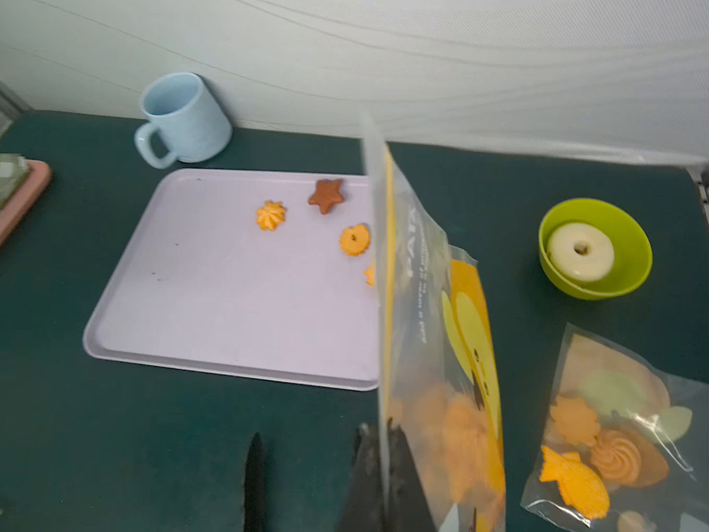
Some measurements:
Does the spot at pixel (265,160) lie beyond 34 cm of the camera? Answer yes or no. Yes.
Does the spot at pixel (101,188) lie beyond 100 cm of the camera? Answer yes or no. No.
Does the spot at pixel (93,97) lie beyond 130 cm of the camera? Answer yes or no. No.
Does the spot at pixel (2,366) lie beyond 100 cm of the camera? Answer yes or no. No.
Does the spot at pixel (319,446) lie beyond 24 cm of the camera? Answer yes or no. Yes.
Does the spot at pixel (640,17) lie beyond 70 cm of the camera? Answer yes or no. No.
